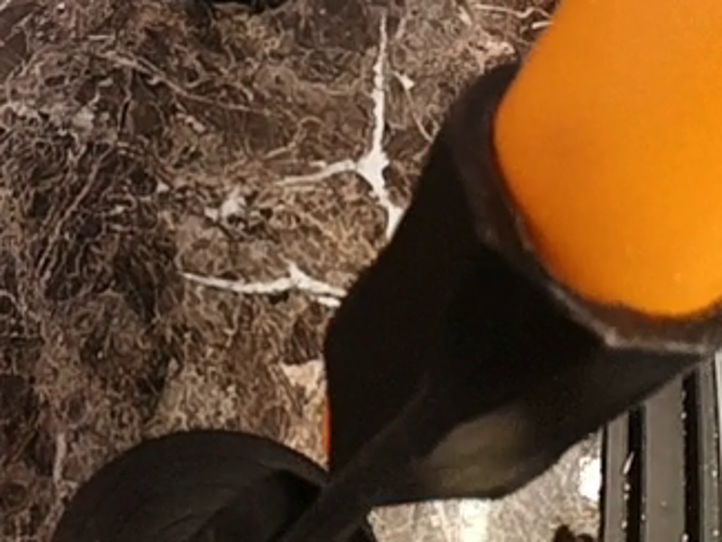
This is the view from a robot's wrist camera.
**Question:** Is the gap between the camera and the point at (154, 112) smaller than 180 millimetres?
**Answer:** No

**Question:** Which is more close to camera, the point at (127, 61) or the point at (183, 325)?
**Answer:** The point at (183, 325)

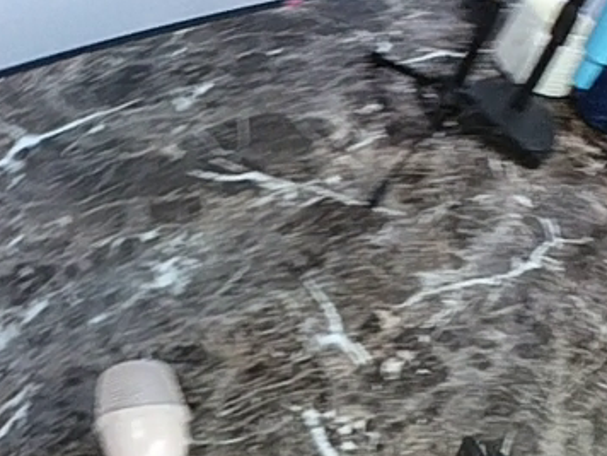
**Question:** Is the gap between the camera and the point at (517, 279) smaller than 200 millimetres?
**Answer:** No

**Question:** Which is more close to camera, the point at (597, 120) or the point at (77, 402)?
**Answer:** The point at (77, 402)

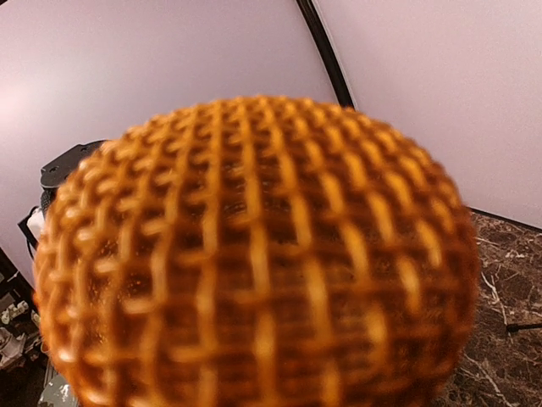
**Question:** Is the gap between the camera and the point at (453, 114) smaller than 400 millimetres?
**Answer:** No

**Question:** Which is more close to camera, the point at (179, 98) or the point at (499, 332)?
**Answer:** The point at (499, 332)

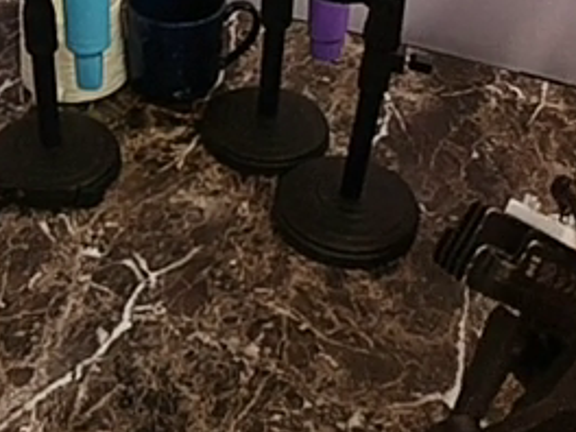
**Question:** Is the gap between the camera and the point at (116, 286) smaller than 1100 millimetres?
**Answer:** Yes

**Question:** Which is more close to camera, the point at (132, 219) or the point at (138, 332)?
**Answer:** The point at (138, 332)

